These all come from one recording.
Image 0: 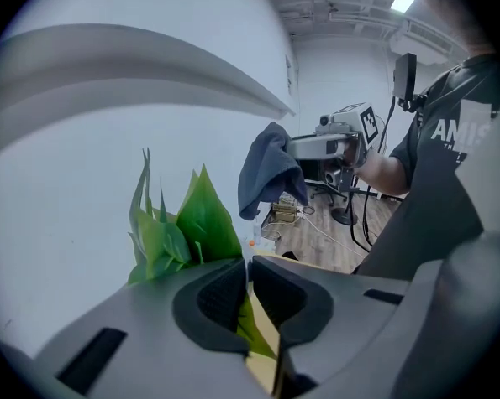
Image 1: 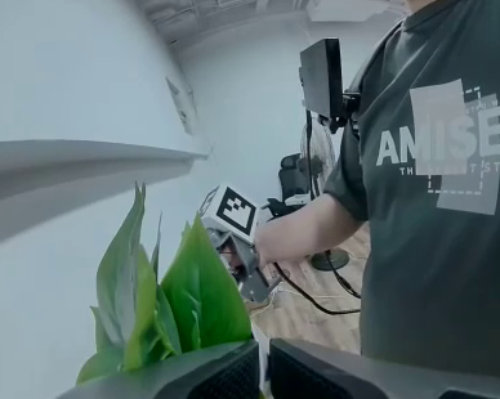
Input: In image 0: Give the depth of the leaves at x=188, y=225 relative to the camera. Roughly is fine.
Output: It's about 10cm away.
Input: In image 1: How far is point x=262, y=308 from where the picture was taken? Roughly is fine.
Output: The camera is 158cm from point x=262, y=308.
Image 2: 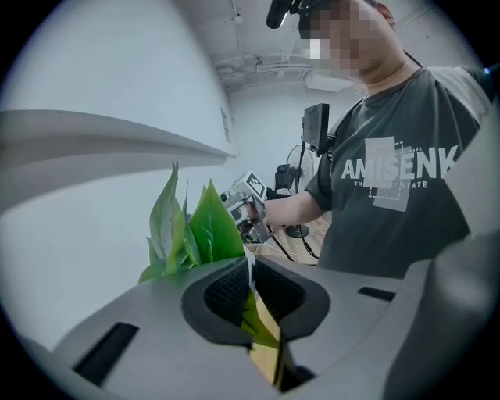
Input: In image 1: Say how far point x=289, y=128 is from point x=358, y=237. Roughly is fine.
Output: Estimated: 169cm.
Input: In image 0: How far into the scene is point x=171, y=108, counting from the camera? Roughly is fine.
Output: About 37cm from the camera.
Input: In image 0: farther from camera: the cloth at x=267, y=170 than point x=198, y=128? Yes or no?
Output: No
